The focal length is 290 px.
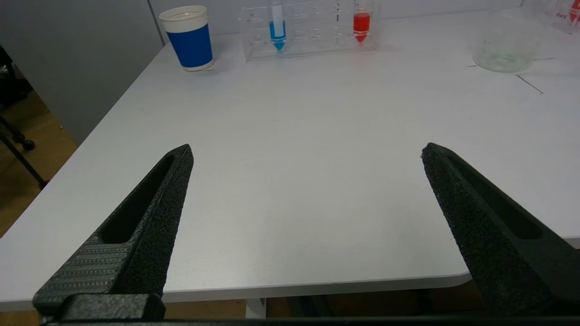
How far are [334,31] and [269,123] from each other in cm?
28.4

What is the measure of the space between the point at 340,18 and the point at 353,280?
0.531m

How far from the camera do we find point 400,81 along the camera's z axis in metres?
0.430

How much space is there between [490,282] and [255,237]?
0.196 metres

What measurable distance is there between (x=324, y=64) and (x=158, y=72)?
306 millimetres

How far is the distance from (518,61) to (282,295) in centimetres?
45.7

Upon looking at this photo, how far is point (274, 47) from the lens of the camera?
54.7cm

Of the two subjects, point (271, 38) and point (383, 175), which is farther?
point (271, 38)

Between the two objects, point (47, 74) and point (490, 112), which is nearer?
point (490, 112)

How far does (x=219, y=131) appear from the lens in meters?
0.379

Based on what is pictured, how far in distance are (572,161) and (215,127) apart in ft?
1.276

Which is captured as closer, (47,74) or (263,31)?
(263,31)

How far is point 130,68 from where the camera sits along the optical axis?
0.794 meters

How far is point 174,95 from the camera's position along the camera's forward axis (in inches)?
18.34

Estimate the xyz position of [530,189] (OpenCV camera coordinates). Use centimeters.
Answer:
(22.0, 2.6, 26.1)

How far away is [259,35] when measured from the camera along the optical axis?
54.5 centimetres

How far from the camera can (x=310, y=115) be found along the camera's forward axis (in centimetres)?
38.4

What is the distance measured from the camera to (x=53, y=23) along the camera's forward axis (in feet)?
2.341

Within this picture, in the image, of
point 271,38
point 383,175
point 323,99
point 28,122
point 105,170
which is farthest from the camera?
point 28,122

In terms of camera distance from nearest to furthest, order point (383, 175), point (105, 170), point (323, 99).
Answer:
1. point (383, 175)
2. point (105, 170)
3. point (323, 99)

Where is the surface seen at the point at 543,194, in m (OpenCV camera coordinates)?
(0.226, 0.030, 0.256)

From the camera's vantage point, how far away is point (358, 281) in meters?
0.215

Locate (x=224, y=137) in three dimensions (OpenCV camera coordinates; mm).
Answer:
(-78, -29, 368)
